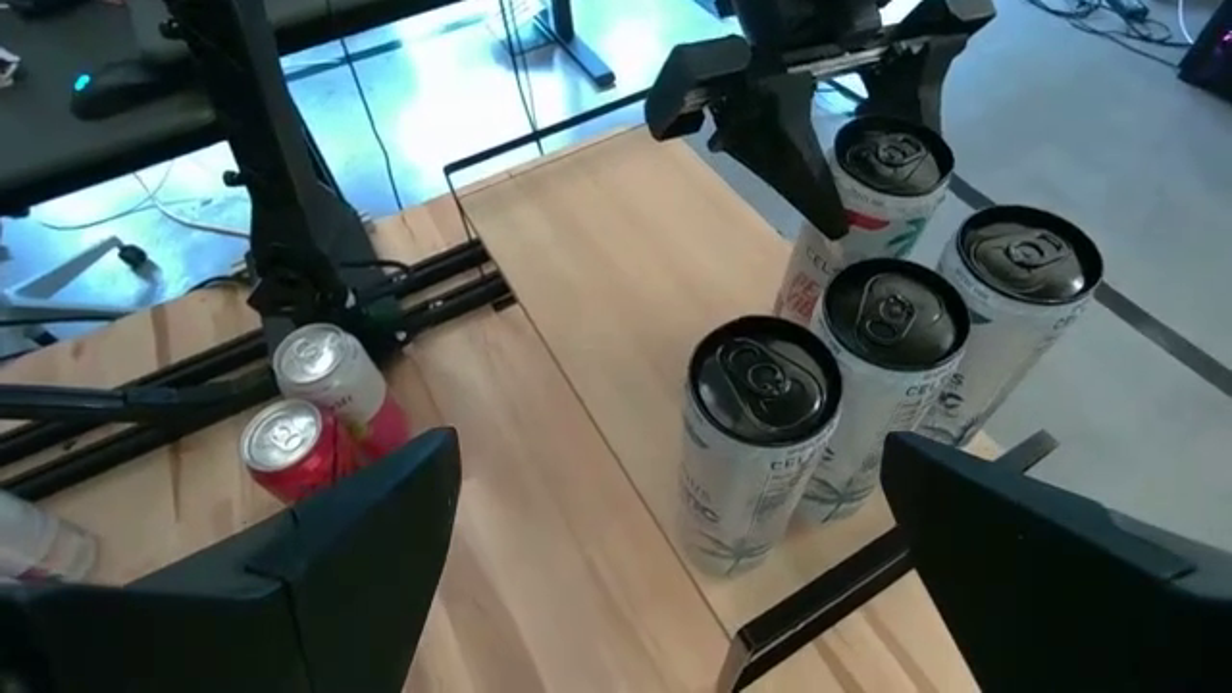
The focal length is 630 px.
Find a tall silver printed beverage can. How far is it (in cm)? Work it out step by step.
Pixel: (763, 385)
Opposite edges: (684, 435), (817, 457)
Span in pixels = sqrt((817 - 684)^2 + (457 - 435)^2) = 135 px
Real span ≈ 4.7 cm
Depth = focal length * real span / span in pixels = 630 * 4.7 / 135 = 21.9 cm
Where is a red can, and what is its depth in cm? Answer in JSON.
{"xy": [297, 445], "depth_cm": 42.0}
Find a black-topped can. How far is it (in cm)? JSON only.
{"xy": [1021, 266], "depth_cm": 24.6}
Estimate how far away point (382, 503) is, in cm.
7.6
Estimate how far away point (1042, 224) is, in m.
0.258
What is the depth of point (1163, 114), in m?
2.119
